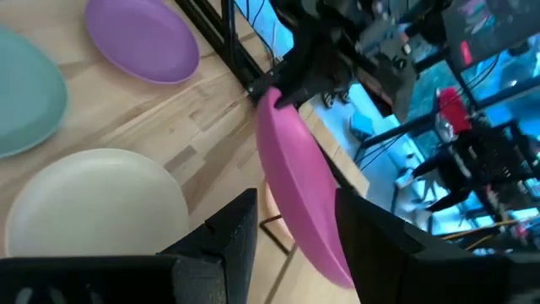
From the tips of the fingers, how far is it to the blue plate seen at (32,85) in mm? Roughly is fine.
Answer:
Roughly 438 mm
